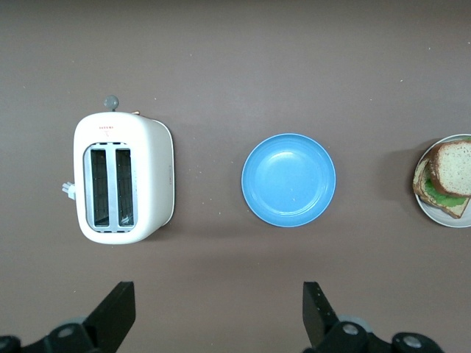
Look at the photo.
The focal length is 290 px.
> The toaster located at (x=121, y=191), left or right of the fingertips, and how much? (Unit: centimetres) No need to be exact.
19 centimetres to the left, roughly.
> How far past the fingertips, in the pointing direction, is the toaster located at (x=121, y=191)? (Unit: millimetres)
Looks like 328 millimetres.
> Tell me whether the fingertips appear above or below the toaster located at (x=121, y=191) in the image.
In the image, the fingertips are below the toaster located at (x=121, y=191).
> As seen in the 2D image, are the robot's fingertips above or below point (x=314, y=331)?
In the 2D image, the robot's fingertips are above point (x=314, y=331).
